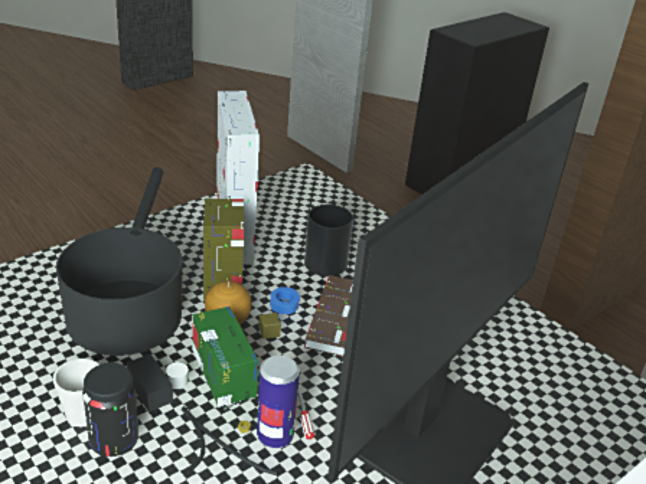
Prompt: Not the pixel distance, the real one: how far is the pot at [117, 277] from the point at [473, 454]? Answer in a sentence.
Response: That's roughly 67.2 centimetres.

Prompt: What's the depth to the can at [277, 401]? Tell me briefly.
Response: Close to 100.9 centimetres.

Prompt: Can you tell how far the point at [287, 293] is from the camera? Tell me briefly.
Response: 133.5 centimetres, roughly.

Prompt: From the monitor at [440, 306], how far is the point at [287, 293]? Tell me briefly.
Response: ~47.6 centimetres

Prompt: How long would a straight line from the point at [107, 297] to the can at [277, 401] be? Tell me briefly.
Response: Close to 44.2 centimetres.

Prompt: Depth estimate for the pot at [117, 277], please. Answer in a sentence.
Response: I'd estimate 133.2 centimetres.

Prompt: Quick one: depth of the monitor at [440, 306]? Tell me briefly.
Response: 90.4 centimetres or so.

